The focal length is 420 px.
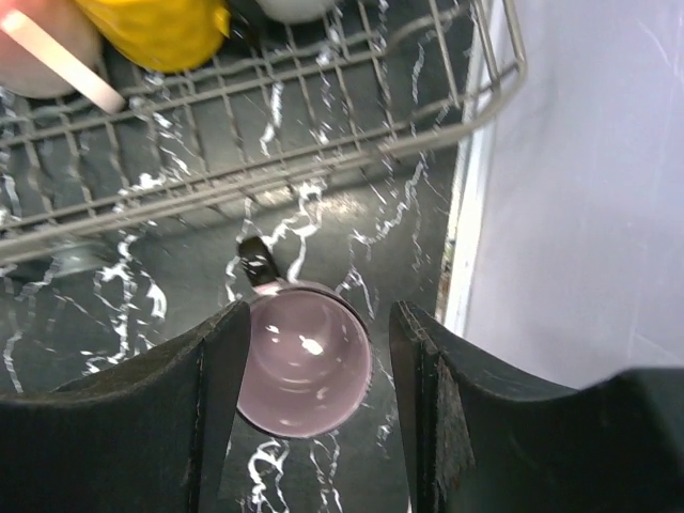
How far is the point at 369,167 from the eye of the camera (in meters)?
0.323

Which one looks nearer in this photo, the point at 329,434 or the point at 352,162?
the point at 352,162

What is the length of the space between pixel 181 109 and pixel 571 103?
0.265m

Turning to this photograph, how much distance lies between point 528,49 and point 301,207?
202 mm

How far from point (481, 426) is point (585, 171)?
0.222m

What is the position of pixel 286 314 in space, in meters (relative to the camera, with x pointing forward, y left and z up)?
(0.312, 0.041, -0.040)

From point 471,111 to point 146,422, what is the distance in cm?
32.4

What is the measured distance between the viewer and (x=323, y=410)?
25.1 cm

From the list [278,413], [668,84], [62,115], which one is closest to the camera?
[668,84]

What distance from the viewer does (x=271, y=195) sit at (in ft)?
1.045

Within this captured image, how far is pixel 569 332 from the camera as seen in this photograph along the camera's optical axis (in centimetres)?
22.9

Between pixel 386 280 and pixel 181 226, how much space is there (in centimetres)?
16.1

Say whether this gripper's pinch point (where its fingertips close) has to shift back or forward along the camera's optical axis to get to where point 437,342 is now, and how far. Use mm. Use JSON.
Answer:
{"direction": "back", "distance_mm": 50}

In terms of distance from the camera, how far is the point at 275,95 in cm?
31.4

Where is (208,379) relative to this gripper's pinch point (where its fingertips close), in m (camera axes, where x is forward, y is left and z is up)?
(-0.051, 0.023, -0.011)

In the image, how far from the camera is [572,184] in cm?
24.4

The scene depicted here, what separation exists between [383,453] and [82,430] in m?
0.324

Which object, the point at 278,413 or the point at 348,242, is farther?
the point at 348,242

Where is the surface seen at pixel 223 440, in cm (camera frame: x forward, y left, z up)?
(11.3, 3.2, -4.9)

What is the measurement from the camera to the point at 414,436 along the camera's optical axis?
109 mm

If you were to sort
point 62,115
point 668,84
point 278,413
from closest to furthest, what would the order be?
point 668,84, point 278,413, point 62,115

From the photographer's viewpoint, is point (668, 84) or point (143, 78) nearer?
point (668, 84)

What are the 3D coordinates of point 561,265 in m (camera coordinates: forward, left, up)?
(0.243, -0.127, -0.003)

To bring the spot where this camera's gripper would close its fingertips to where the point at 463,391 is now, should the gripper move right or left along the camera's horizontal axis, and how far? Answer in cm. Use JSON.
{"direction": "right", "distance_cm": 2.8}

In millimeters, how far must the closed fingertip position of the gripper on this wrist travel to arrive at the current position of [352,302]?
180

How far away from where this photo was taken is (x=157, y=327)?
315 millimetres

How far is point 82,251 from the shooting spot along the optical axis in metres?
0.307
